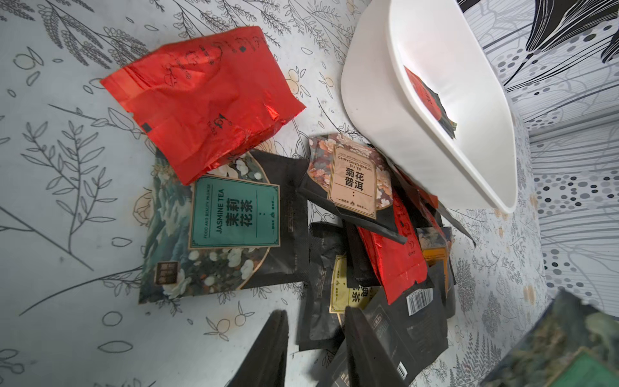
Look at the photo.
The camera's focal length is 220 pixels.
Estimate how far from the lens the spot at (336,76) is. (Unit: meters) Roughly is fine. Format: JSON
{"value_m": 0.20}

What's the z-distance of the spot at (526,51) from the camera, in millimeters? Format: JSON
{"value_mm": 496}

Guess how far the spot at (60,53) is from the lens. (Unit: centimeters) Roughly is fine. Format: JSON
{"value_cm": 10}

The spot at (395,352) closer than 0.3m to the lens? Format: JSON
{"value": true}

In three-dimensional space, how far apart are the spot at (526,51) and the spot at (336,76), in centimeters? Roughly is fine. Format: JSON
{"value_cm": 59}

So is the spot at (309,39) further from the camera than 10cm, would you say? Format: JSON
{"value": true}

